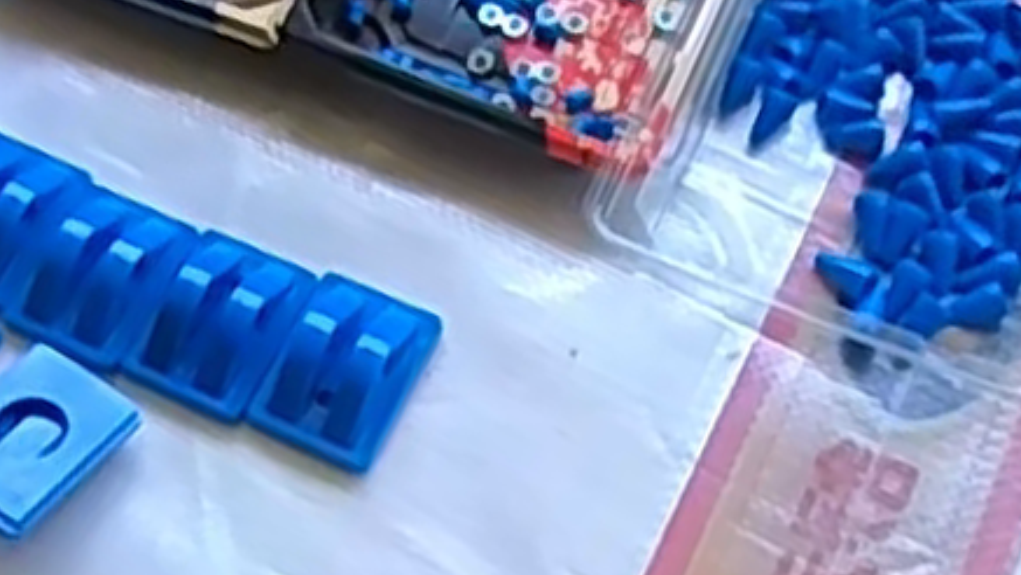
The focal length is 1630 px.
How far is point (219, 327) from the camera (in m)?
0.400
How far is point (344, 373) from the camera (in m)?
0.393
